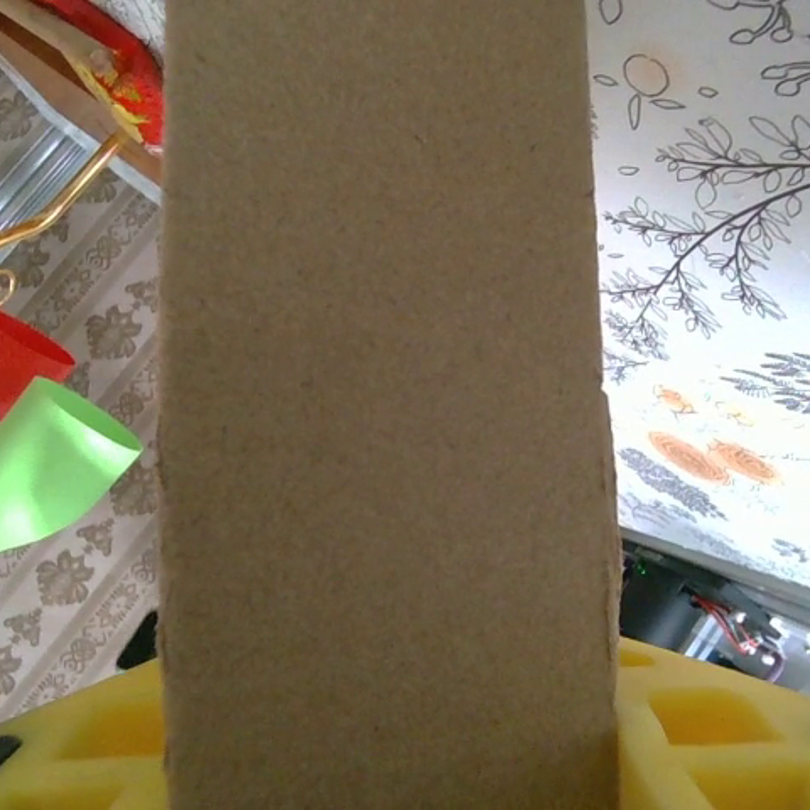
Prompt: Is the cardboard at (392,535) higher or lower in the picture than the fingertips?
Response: higher

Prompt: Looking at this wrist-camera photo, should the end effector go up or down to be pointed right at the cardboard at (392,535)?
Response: up

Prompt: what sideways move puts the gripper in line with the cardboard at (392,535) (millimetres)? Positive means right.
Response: -3

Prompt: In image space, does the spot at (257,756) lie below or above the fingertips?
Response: below

